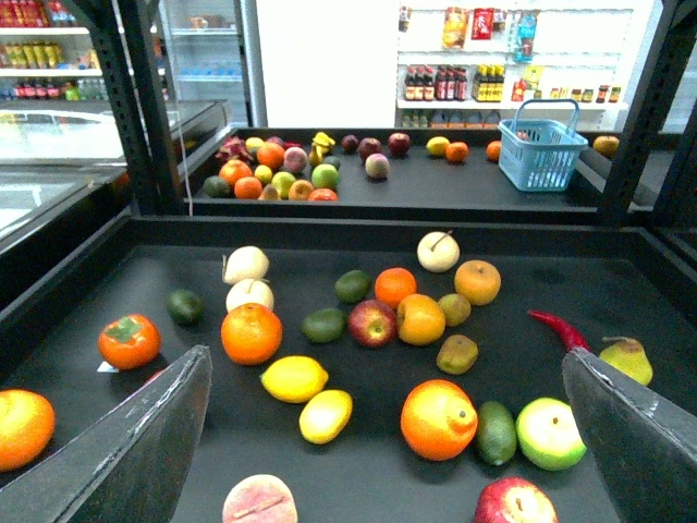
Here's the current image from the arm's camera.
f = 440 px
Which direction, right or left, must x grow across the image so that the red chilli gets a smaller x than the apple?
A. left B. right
A.
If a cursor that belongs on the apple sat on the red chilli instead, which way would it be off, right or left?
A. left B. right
B.
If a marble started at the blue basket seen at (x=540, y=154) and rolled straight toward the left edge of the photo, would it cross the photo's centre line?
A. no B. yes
B.
